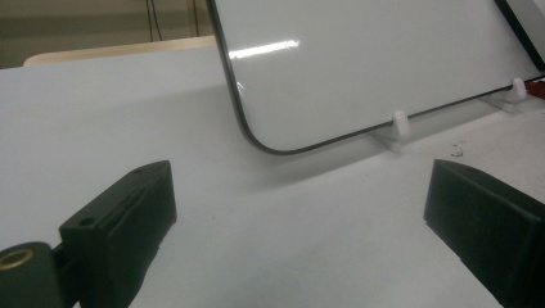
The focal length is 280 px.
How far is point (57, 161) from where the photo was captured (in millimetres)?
216

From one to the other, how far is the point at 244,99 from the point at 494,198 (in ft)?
0.487

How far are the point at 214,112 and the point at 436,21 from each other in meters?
0.223

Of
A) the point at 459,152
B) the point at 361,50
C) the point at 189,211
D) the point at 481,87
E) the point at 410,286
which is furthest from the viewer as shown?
the point at 481,87

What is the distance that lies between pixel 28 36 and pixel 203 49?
1797 mm

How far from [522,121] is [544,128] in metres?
0.019

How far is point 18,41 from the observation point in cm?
155.0

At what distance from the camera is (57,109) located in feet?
0.871

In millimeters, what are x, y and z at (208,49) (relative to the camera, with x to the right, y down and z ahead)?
(-88, -144, 382)

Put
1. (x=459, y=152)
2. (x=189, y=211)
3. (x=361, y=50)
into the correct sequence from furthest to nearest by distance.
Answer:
(x=459, y=152), (x=361, y=50), (x=189, y=211)

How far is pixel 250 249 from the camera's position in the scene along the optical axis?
0.171 m

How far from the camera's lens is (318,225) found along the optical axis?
0.611ft

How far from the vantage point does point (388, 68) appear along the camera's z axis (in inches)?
9.06

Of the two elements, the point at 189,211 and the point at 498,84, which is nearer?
the point at 189,211

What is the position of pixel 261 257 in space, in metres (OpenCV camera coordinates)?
(-0.007, 0.062, 0.168)

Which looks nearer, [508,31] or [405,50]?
[405,50]

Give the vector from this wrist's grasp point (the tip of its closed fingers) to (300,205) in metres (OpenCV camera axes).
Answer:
(0.010, 0.029, 0.084)

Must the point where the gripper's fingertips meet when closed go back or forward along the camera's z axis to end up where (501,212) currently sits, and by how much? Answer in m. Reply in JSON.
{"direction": "back", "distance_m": 0.047}

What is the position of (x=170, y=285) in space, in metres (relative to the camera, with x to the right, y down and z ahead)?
(-0.056, 0.072, 0.153)

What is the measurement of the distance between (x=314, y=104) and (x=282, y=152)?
0.043m

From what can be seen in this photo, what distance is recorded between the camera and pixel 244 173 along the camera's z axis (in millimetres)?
217

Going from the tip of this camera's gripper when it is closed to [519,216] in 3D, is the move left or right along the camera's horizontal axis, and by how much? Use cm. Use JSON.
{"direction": "right", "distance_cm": 4.6}

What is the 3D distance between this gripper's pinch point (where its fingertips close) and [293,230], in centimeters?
8.1

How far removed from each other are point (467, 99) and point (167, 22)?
151.1cm

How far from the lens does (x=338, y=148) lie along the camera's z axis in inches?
9.65

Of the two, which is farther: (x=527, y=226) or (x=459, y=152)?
(x=459, y=152)

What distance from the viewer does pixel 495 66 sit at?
0.921 ft
